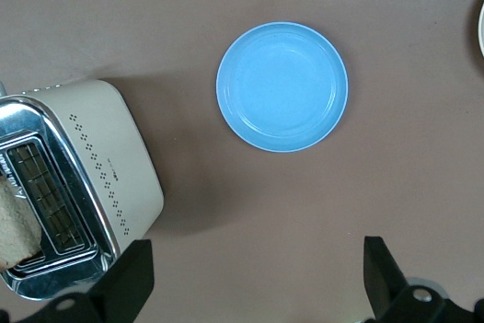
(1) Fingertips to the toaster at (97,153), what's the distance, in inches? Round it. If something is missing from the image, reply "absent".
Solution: 14 inches
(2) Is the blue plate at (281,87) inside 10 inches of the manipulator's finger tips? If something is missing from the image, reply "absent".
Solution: no
